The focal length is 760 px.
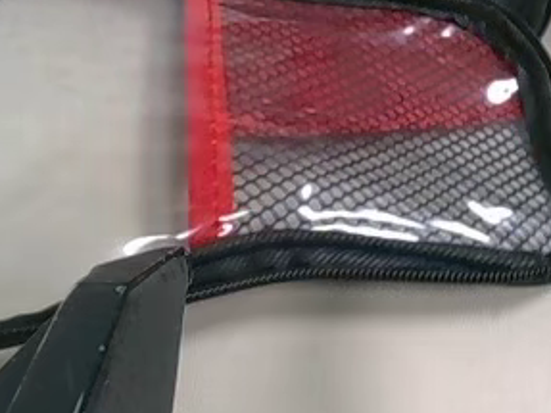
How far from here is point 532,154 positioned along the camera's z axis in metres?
0.234

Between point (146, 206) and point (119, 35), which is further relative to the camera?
point (119, 35)

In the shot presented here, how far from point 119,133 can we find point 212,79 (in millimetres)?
32

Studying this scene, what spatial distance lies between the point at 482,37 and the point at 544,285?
0.101 meters

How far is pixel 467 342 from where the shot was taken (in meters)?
0.188

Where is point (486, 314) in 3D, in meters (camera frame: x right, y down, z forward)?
(0.055, 0.028, 0.194)

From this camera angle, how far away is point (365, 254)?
0.604 feet

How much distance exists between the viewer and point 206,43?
24.3 cm

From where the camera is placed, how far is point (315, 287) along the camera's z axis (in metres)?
0.194

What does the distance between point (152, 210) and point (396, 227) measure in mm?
65

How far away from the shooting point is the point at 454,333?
189 millimetres

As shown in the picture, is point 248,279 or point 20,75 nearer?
point 248,279

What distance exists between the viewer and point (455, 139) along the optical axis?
23.3 cm

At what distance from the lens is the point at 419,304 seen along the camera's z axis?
194 mm

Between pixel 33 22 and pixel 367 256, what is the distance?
0.471 ft

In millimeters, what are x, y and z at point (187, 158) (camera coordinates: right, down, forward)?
(-25, -14, 220)

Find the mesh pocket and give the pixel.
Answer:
(367, 120)
